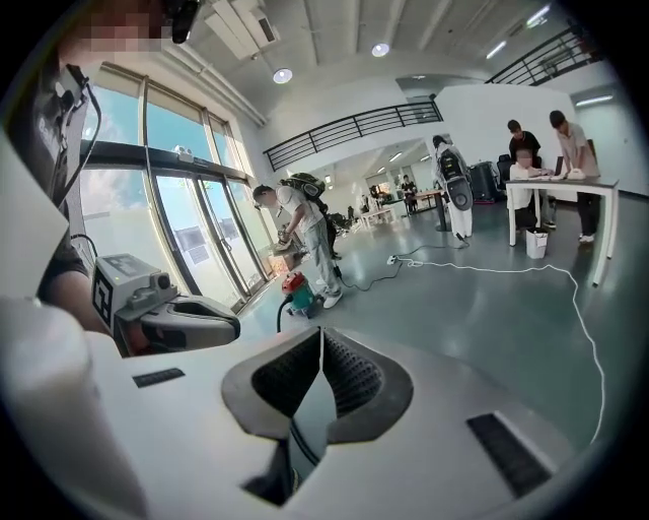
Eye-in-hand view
[request] What's the distance from my viewpoint to the spot at column 208, row 149 (meters)? Digits only.
[reply] 2.47
[request] What's the distance from my viewpoint to the spot at column 363, row 146 (meters)? Digits only.
[reply] 4.12
[request] What's the distance from my viewpoint to the spot at column 236, row 176 (meters)? Digits only.
[reply] 3.15
[request] What's the distance from my viewpoint to the spot at column 311, row 273 (meters)? Digits only.
[reply] 2.87
[request] What's the distance from my viewpoint to the spot at column 283, row 151 (meters)? Digits only.
[reply] 4.47
[request] What's the distance from my viewpoint to the spot at column 236, row 258 (meters)? Digits only.
[reply] 2.67
[request] Tell me the distance from the viewpoint to the spot at column 461, row 241. Report lengths in meters. Digits only.
[reply] 1.78
[request] what's the real distance the spot at column 363, row 146 to the spot at column 283, row 151
Report lengths in meters. Digits only.
[reply] 2.60
